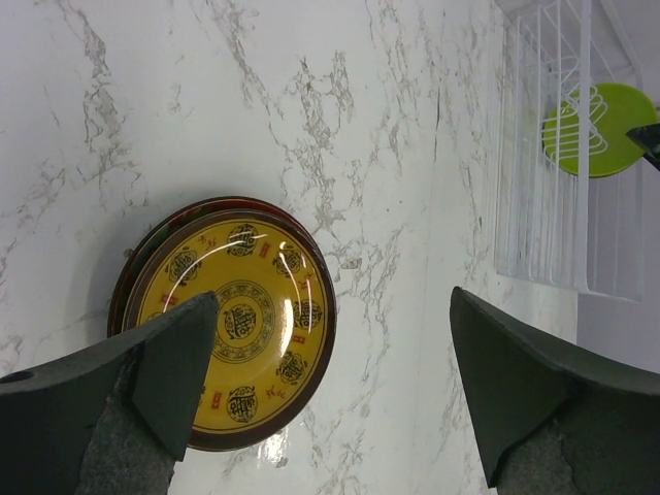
Query: Quick one: depth of pixel x=600, y=153 in cm? Leave out the unit.
Result: 61.6
Query: Pixel x=107, y=245 and pixel x=608, y=34: distance in cm? Leave out the unit.
Result: 73.2
Query: Estimate how far from the lens pixel x=608, y=34 is. I need it in cm. Leave out the unit.
Result: 60.2
Query: Need the camera-distance difference: pixel x=559, y=113 minus pixel x=171, y=93. I need it in cm. Leave out the unit.
Result: 38.0
